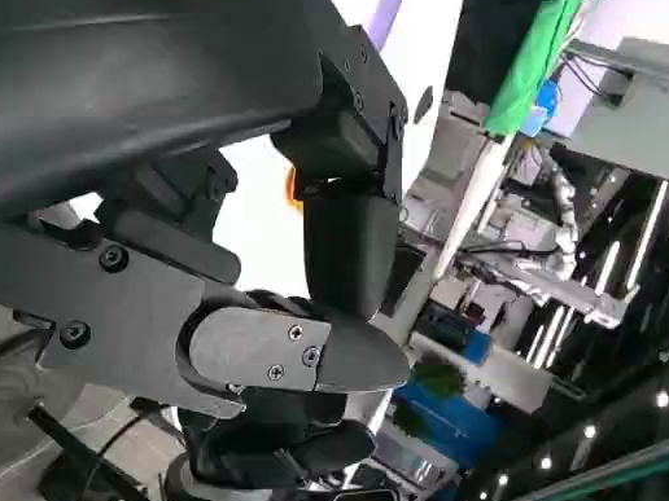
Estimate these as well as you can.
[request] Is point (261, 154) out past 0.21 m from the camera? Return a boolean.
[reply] true
